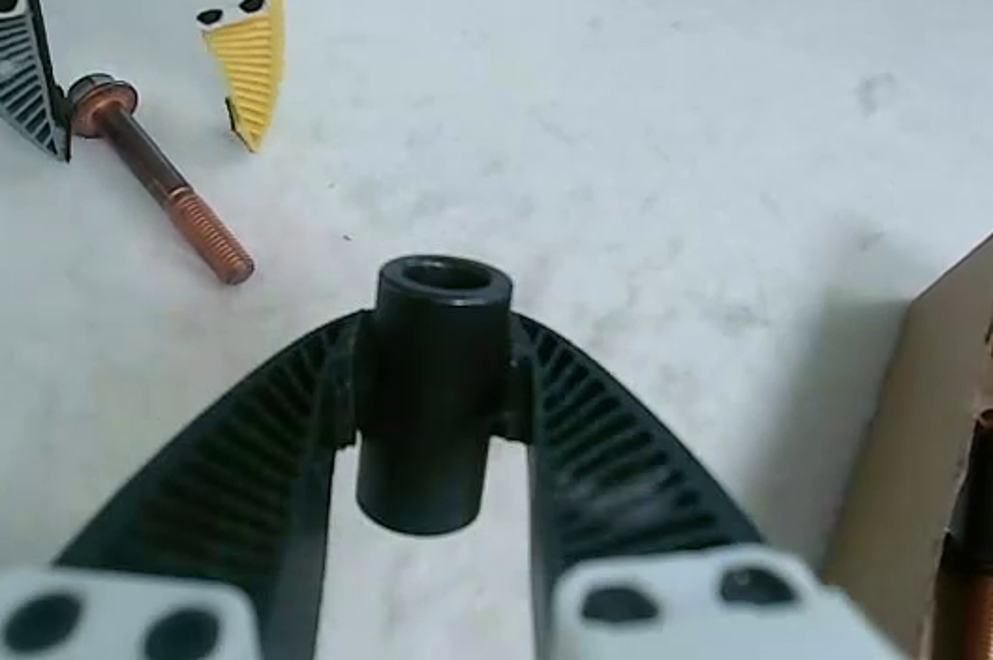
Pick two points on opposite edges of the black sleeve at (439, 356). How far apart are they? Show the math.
Real span ≈ 4.3 cm
Edge pixels: (439, 255), (439, 535)
Span in the image = 535 - 255 = 280 px
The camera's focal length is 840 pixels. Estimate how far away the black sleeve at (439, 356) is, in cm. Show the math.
Distance = focal length · real span / span in the image = 840 · 4.3 / 280 = 12.9 cm
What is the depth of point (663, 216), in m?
0.274
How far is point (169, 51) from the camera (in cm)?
27.5
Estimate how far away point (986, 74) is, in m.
0.361
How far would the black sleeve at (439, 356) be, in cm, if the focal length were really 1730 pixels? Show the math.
Distance = focal length · real span / span in the image = 1730 · 4.3 / 280 = 26.6 cm
